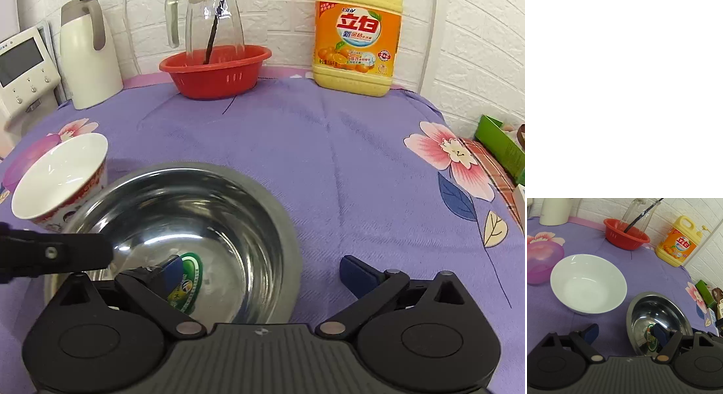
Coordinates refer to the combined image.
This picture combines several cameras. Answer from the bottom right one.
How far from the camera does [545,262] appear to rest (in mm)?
190

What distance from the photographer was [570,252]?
0.24m

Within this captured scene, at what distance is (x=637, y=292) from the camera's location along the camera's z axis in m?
0.26

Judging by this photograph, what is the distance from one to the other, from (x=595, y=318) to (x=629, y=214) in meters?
0.33

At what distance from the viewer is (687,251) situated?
41.8 cm

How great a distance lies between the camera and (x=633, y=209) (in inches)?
11.01

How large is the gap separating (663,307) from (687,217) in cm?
41.2

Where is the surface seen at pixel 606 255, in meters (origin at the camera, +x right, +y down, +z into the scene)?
(-0.052, -0.112, 0.296)

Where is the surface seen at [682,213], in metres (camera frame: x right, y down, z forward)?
(0.265, -0.394, 0.373)

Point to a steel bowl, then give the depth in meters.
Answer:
(659, 312), 0.216 meters

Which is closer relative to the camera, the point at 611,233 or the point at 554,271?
the point at 554,271

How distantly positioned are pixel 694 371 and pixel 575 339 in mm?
85

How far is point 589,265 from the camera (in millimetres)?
185

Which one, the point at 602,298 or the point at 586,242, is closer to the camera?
the point at 602,298

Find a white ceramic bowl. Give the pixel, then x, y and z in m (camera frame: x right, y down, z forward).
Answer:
(588, 285), at (-0.064, -0.019, 0.191)

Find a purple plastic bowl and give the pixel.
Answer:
(537,261)

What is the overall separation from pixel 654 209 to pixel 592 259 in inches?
11.34

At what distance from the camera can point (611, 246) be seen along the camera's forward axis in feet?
1.12

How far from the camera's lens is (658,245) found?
46.0cm

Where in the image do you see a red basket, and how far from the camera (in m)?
(627, 237), 0.310 m
